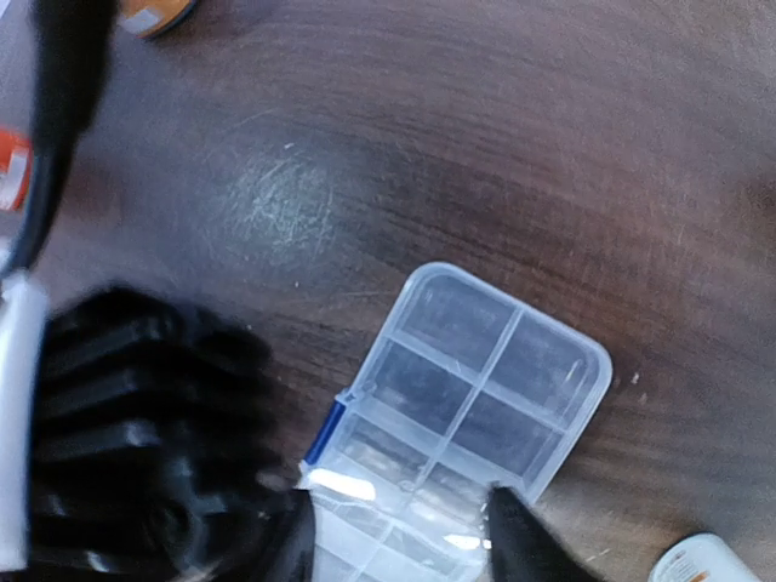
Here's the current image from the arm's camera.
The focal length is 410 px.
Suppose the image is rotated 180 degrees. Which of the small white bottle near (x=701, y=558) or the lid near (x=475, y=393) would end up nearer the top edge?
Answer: the small white bottle
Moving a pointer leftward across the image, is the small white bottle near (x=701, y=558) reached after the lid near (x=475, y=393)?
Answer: no
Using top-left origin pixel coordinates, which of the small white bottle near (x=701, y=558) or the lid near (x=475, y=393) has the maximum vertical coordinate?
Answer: the small white bottle
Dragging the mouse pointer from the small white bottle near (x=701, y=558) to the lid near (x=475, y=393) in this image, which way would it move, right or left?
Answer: left
